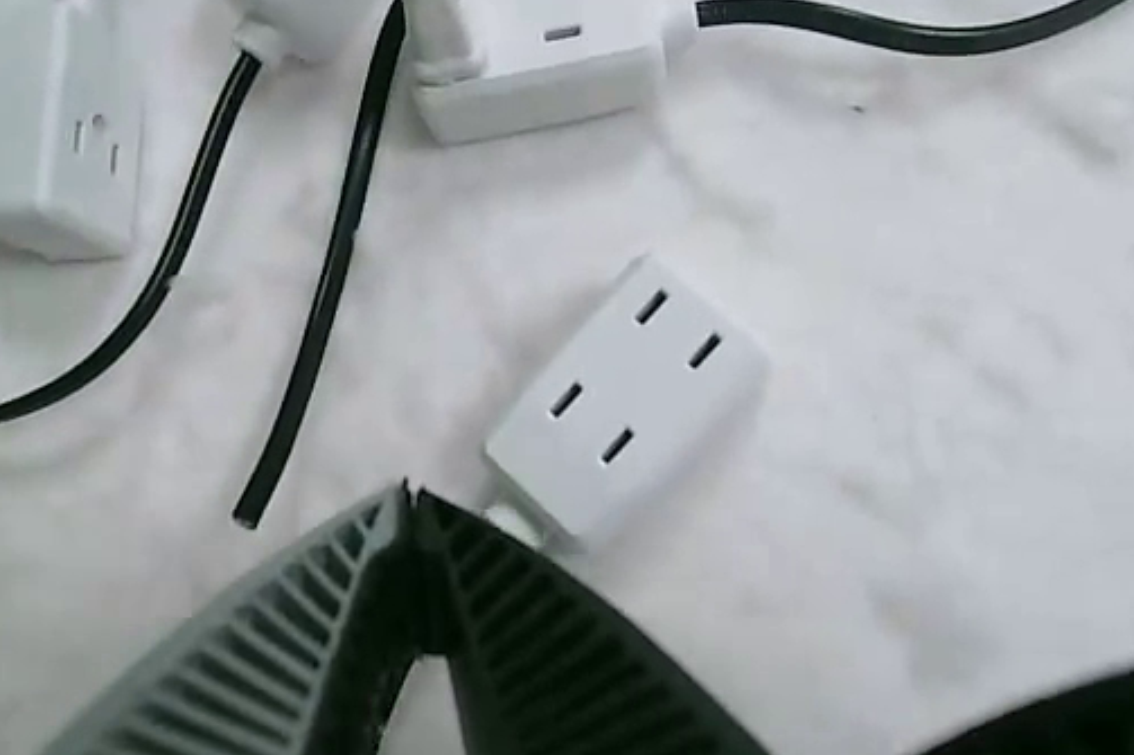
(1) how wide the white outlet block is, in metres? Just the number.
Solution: 0.030
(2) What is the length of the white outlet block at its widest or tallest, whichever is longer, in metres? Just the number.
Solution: 0.048
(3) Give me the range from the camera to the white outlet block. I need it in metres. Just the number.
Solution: 0.171
